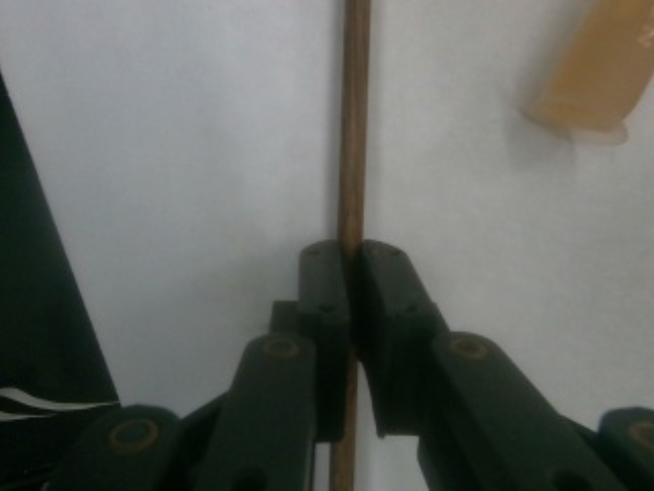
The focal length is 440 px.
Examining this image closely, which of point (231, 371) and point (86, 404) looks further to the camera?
point (86, 404)

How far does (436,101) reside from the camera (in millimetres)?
108

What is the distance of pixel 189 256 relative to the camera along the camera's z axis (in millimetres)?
110

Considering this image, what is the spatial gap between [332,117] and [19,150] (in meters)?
0.12

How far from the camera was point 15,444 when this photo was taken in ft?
0.81

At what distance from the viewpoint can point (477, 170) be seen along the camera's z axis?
0.366 ft

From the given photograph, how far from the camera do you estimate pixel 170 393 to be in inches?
4.58

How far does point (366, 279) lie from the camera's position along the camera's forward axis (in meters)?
0.09

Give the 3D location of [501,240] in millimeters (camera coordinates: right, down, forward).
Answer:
(45, -1, 115)

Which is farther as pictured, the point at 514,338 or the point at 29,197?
the point at 29,197

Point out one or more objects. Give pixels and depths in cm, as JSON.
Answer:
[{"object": "thin brown chopstick", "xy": [352, 123], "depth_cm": 10.5}]

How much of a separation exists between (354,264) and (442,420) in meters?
0.04

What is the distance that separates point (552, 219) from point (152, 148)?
0.333ft

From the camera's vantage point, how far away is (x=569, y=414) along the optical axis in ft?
0.41

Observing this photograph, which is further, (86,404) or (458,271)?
(86,404)

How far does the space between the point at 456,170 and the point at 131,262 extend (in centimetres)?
8.4

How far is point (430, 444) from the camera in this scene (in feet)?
0.23

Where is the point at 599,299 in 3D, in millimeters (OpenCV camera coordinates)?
(72, 14, 120)
